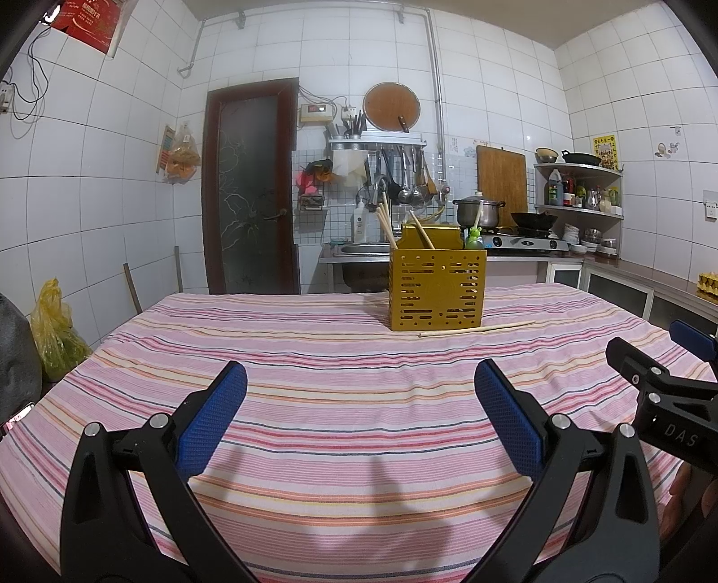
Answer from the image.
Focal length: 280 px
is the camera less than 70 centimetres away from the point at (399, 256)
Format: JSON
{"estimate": true}
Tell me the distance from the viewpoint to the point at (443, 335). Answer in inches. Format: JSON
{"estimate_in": 16.0}
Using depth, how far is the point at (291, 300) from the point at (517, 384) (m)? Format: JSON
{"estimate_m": 0.451}
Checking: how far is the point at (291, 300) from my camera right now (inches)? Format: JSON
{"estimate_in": 22.4}
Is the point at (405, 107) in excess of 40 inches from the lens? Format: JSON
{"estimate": true}
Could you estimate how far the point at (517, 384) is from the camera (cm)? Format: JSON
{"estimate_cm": 26.3}
